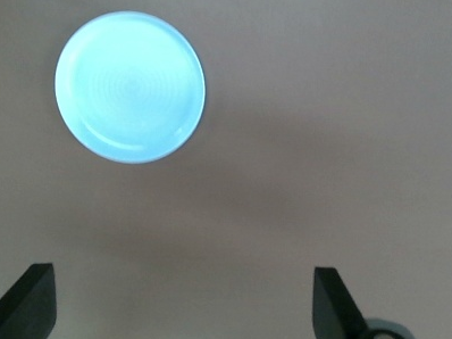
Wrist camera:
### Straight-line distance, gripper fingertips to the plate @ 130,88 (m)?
0.416 m

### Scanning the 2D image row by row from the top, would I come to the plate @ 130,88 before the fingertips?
yes

